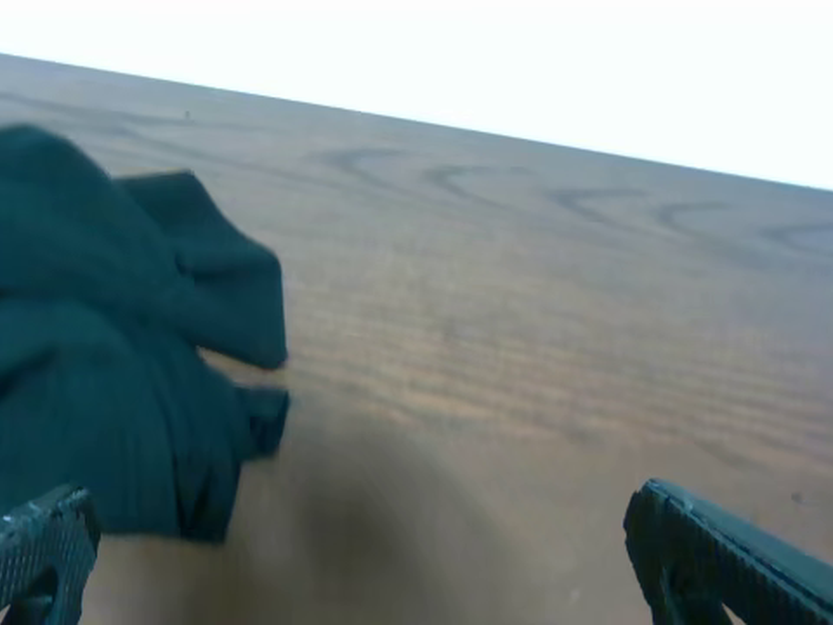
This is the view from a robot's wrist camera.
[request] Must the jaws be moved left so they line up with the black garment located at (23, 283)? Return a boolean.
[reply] True
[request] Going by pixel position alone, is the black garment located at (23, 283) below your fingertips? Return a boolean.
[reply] False.
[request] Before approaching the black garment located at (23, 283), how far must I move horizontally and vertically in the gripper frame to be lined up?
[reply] 16.3 cm left and 3.3 cm down.
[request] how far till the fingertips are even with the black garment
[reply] 17.5 cm.
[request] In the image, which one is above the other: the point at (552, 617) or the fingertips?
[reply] The fingertips.
